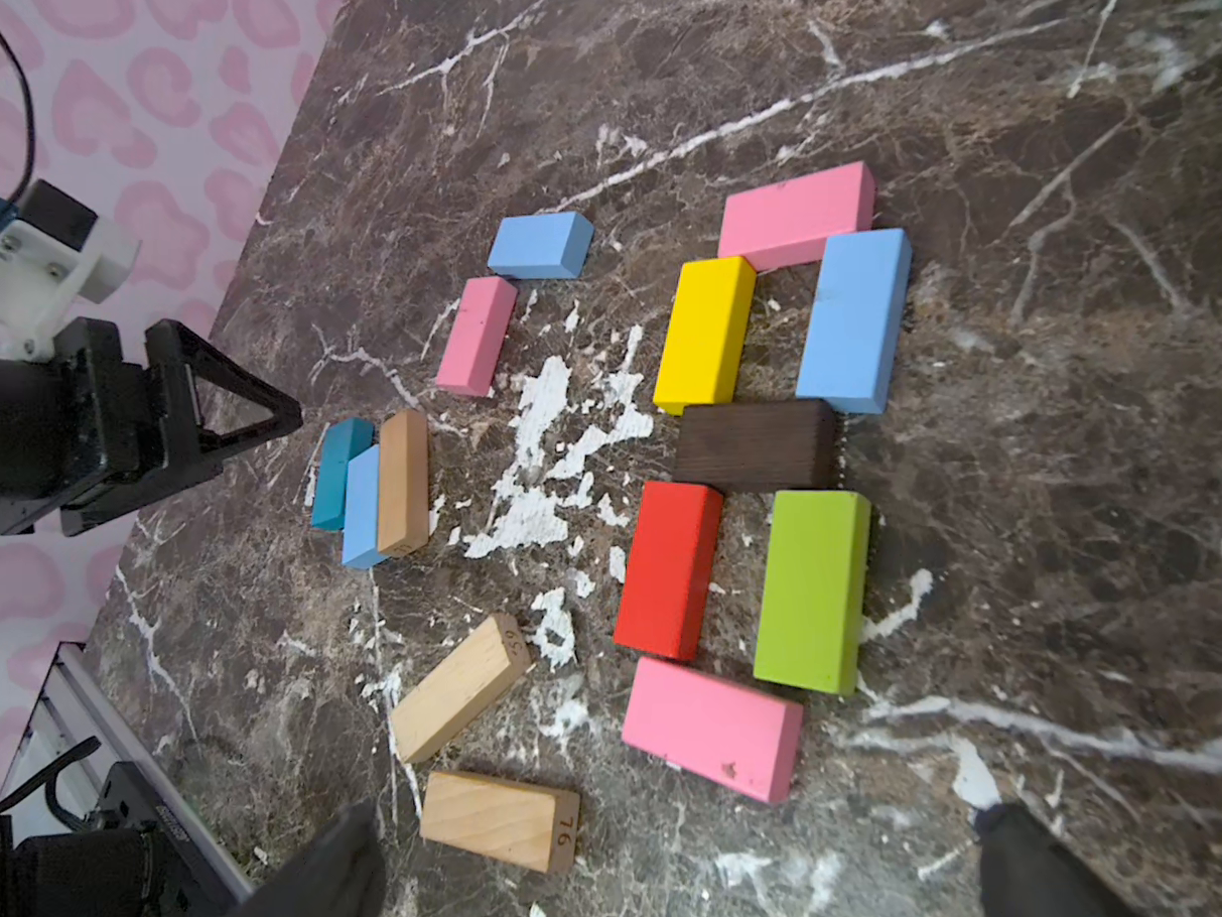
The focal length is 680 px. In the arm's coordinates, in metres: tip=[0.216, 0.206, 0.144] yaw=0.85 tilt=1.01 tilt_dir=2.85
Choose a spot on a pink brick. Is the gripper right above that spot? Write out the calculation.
Pink brick: pixel (706, 724)
Going straight down, the gripper lands at: (934, 816)
Gap right in the image ≈ -0.066 m
Gap up in the image ≈ 0.024 m
Image right, in the arm's axes = (cos(yaw), sin(yaw)) = (cos(0.85), sin(0.85)) = (0.660, 0.751)
Image up, in the arm's axes = (-sin(yaw), cos(yaw)) = (-0.751, 0.660)
Move = gap right × image right + gap up × image up = -0.066 × (0.660, 0.751) + 0.024 × (-0.751, 0.660) = (-0.062, -0.034) m
Goal = tip + move = (0.216, 0.206) + (-0.062, -0.034) = (0.154, 0.172) m
Distance to move = √((-0.062)² + (-0.034)²) = 0.071 m
Lined up (within 0.02 m)? 0.071 ≥ 0.02, so no
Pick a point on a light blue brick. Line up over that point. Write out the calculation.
Light blue brick: pixel (867, 262)
Going straight down, the gripper lands at: (934, 816)
Gap right in the image ≈ 0.006 m (as if seen from straight overhead; perspective puts the point's pixel left of the landing spot)
Gap up in the image ≈ 0.168 m
Image right, in the arm's axes = (cos(yaw), sin(yaw)) = (cos(0.85), sin(0.85)) = (0.660, 0.751)
Image up, in the arm's axes = (-sin(yaw), cos(yaw)) = (-0.751, 0.660)
Move = gap right × image right + gap up × image up = 0.006 × (0.660, 0.751) + 0.168 × (-0.751, 0.660) = (-0.122, 0.115) m
Goal = tip + move = (0.216, 0.206) + (-0.122, 0.115) = (0.094, 0.321) m
Distance to move = √((-0.122)² + 0.115²) = 0.168 m
Lined up to begin with (within 0.02 m)? 0.168 ≥ 0.02, so no
